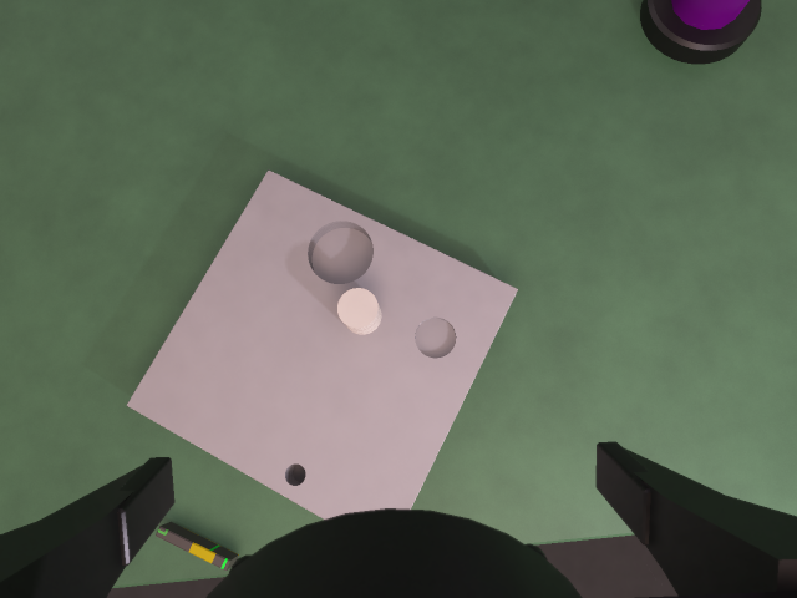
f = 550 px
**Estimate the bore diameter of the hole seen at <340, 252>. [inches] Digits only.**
1.9

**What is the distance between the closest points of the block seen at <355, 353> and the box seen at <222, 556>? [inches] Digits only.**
2.2

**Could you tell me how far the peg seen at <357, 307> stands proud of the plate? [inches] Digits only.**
1.1

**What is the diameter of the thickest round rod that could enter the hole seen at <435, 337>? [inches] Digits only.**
1.1

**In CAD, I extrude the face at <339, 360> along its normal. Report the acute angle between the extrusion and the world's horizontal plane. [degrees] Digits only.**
90

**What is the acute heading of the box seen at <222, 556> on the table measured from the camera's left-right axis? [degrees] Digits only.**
23

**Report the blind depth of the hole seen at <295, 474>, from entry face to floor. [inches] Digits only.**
0.8

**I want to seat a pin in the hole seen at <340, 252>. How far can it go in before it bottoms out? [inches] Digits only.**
0.6

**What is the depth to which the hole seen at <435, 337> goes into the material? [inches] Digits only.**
0.2

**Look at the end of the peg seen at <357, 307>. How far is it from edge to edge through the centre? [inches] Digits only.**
1.1

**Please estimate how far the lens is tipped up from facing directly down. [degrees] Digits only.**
13

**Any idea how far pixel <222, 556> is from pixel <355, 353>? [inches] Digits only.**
6.5

